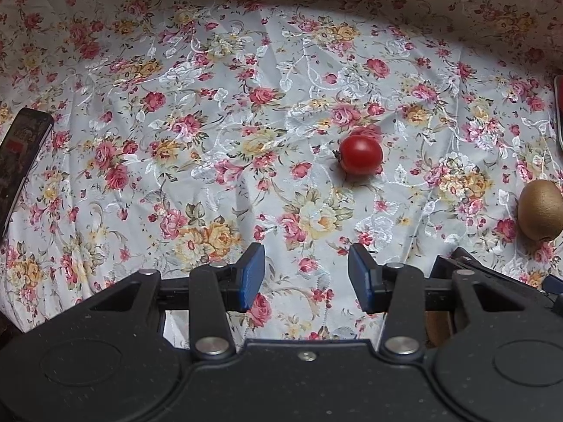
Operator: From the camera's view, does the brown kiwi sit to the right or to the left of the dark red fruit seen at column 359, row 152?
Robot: right
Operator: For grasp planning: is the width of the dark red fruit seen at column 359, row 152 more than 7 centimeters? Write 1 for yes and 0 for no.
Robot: 0
